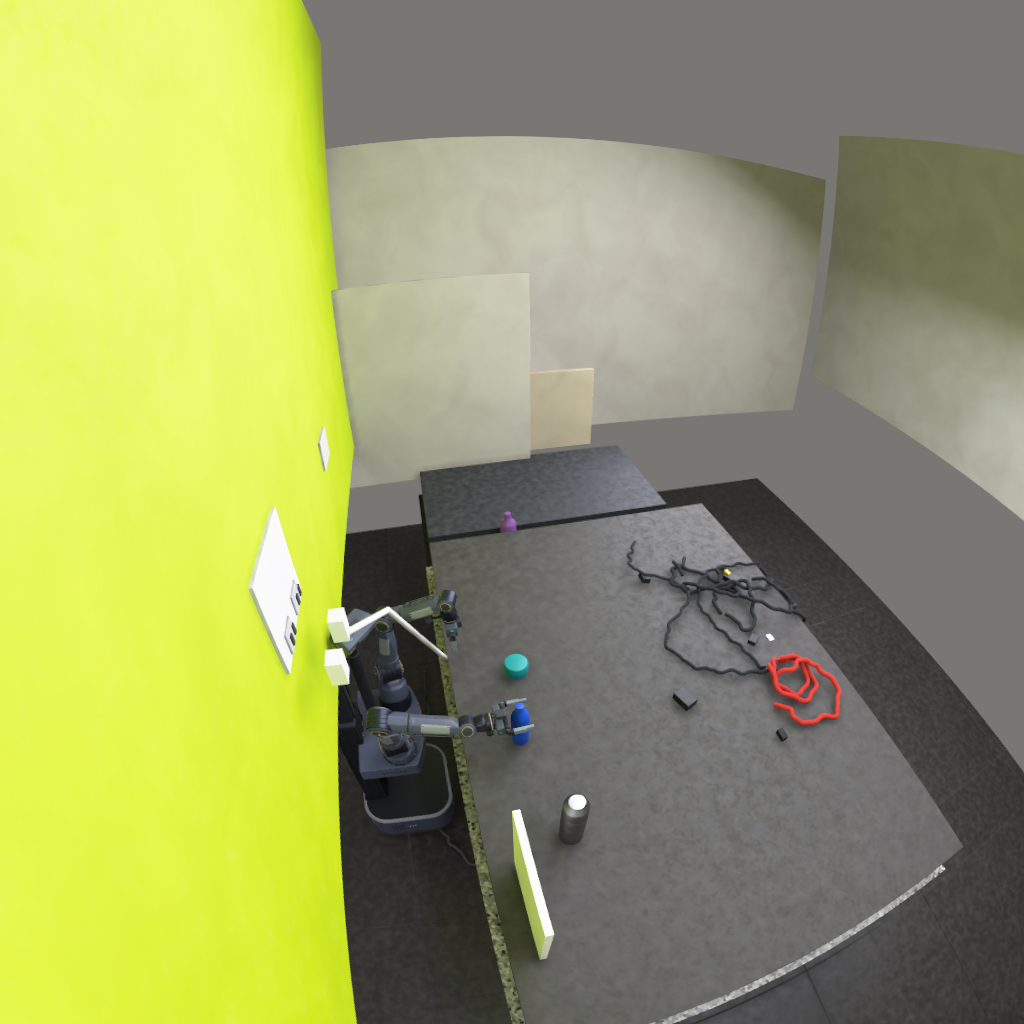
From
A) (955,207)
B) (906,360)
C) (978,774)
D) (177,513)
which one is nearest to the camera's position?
(177,513)

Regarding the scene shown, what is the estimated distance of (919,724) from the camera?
2.78 m

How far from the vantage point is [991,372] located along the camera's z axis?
2723 millimetres

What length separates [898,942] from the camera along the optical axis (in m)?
1.61

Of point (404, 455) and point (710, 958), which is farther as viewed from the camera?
point (404, 455)

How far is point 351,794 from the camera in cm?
270.6

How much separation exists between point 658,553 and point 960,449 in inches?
115.27

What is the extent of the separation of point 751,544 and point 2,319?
5.15 meters

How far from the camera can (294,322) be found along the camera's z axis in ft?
5.99

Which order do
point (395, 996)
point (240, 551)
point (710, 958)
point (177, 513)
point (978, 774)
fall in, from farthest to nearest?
point (978, 774), point (395, 996), point (710, 958), point (240, 551), point (177, 513)

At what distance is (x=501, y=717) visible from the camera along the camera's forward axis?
177.0 cm

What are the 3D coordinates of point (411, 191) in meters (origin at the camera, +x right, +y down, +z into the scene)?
(-0.676, -2.154, 3.053)

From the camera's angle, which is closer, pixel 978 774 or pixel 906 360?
pixel 978 774

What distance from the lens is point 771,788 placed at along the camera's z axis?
64.31 inches

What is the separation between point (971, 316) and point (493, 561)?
4.07m

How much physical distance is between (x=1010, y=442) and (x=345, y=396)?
4.85 m

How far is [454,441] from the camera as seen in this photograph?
3.64 metres

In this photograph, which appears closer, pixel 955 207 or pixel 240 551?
pixel 240 551

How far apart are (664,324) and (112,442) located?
4.10 meters

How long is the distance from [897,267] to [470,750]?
16.097 feet

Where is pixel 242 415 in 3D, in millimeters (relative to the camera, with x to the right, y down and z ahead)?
(-657, -235, 1158)

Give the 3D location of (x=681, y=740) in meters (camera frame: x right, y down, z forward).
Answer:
(0.664, 0.896, 1.863)

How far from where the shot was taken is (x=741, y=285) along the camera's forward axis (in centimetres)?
389.2
